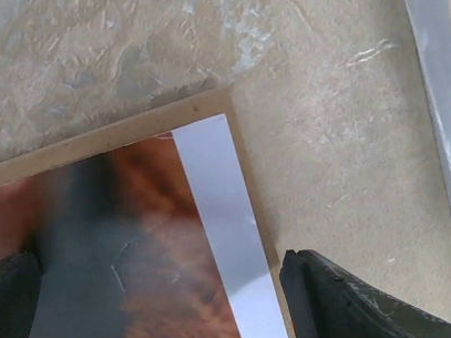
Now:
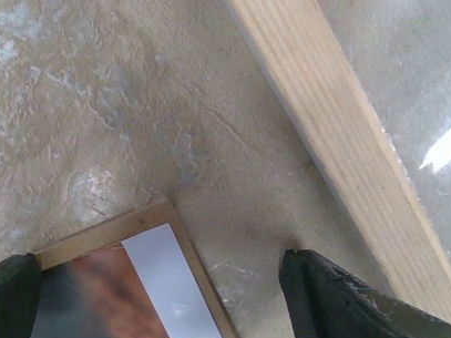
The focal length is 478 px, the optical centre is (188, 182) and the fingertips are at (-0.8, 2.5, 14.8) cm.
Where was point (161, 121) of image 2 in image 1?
out of view
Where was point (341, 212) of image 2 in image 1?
[409, 105]
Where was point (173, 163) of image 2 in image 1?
[234, 43]
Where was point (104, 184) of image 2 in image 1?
[158, 61]
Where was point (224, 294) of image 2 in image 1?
[266, 192]
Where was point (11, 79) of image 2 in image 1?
out of view
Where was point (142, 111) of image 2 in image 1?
out of view
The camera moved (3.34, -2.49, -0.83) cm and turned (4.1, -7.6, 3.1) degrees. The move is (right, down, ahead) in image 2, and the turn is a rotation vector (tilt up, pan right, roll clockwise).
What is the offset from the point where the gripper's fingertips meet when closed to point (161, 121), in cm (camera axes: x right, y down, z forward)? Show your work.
In image 1: out of view, so can't triangulate
Depth ≈ 13.7 cm
Right of the camera = (x - centre x) × depth / focal length = (161 - 188) × 13.7 / 478 = -0.8 cm
Down from the camera = (y - centre y) × depth / focal length = (121 - 182) × 13.7 / 478 = -1.7 cm
Offset = (right, down, depth) - fingertips = (-0.8, -1.7, 13.7) - (-0.8, 2.5, 14.8) = (0.0, -4.2, -1.1) cm
Between the fingers? no
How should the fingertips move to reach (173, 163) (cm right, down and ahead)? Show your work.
In image 1: (234, 43)
Lens distortion: small
Without the rotation = (234, 43) rotated by (-4.1, 7.6, -3.1) degrees = (291, 73)
Shift in x = 291 - 173 = 118 px
Pixels from centre = 291 - 188 = 103 px
Depth = (focal length × move right - pixels from centre × move ahead) / shift = (478 × 3.34 - 103 × (-0.83)) / 118 = (1596.52 - (-85.49)) / 118 = 1682.01 / 118 = 14.3 cm
Right of the camera = (x - centre x) × depth / focal length = (173 - 188) × 14.3 / 478 = -0.4 cm
Down from the camera = (y - centre y) × depth / focal length = (163 - 182) × 14.3 / 478 = -0.6 cm
Offset = (right, down, depth) - fingertips = (-0.4, -0.6, 14.3) - (-0.8, 2.5, 14.8) = (0.4, -3.1, -0.5) cm
Between the fingers? no
